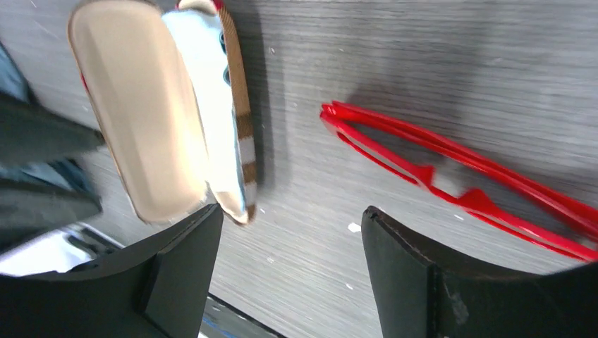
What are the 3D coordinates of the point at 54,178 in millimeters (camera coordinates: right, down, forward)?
(-308, 7, 386)

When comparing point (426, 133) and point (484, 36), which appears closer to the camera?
point (484, 36)

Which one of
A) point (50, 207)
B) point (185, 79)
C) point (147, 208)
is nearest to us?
point (50, 207)

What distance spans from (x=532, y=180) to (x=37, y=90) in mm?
498

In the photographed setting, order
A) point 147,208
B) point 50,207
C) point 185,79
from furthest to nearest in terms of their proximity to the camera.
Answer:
1. point 147,208
2. point 185,79
3. point 50,207

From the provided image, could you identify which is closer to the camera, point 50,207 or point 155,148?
point 50,207

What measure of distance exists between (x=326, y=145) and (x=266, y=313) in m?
0.235

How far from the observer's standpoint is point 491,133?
144mm

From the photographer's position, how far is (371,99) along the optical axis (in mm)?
166

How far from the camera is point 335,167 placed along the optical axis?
200mm

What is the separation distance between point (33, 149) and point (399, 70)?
22.0 centimetres

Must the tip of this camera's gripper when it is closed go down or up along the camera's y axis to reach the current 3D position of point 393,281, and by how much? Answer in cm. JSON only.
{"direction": "down", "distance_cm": 1.8}

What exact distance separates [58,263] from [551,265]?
76.5 centimetres

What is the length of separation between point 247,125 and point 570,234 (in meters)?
0.181

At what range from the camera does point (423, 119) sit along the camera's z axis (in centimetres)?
15.7

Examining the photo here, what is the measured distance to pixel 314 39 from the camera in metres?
0.166

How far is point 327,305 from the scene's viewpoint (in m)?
0.277

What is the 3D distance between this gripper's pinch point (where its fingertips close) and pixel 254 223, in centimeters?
13.1

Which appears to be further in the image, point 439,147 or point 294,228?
point 294,228

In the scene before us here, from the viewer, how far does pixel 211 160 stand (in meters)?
0.232

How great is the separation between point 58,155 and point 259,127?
0.131 metres

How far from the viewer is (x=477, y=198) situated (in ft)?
0.500

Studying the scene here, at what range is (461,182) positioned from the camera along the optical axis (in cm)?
16.3

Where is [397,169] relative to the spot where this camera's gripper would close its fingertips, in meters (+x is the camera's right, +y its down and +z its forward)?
(0.061, -0.020, 0.023)

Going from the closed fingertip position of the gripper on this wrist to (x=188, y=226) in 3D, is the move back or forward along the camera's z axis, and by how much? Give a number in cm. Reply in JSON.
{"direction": "back", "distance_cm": 4.0}

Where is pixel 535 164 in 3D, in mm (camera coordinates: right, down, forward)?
(112, -4, 141)

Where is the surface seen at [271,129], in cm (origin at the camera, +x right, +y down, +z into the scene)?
(-1.6, -3.0, 21.2)
